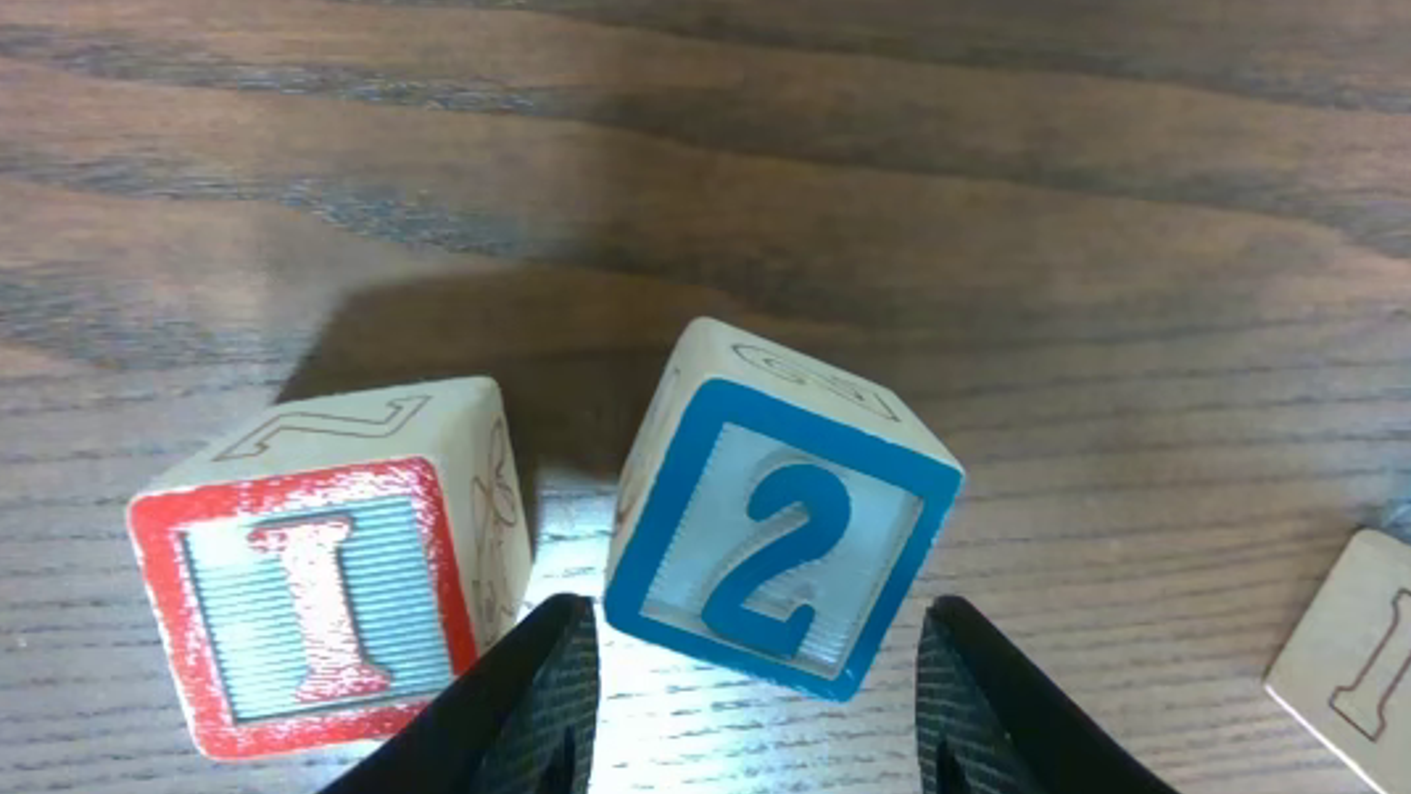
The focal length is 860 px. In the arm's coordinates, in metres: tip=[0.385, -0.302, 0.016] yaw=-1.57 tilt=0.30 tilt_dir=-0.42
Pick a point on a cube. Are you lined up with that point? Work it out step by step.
Cube: at (787, 478)
Where the gripper would land: (741, 641)
Gap right in the image ≈ 0.003 m
Gap up in the image ≈ 0.021 m
Image right, in the arm's axes = (cos(yaw), sin(yaw)) = (cos(-1.57), sin(-1.57)) = (0.001, -1.000)
Image up, in the arm's axes = (-sin(yaw), cos(yaw)) = (1.000, 0.001)
Move = gap right × image right + gap up × image up = 0.003 × (0.001, -1.000) + 0.021 × (1.000, 0.001) = (0.021, -0.003) m
Target = tip + move = (0.385, -0.302) + (0.021, -0.003) = (0.406, -0.305) m
Distance to move = √(0.021² + (-0.003)²) = 0.021 m
Lined up (within 0.02 m)? 0.021 ≥ 0.02, so no
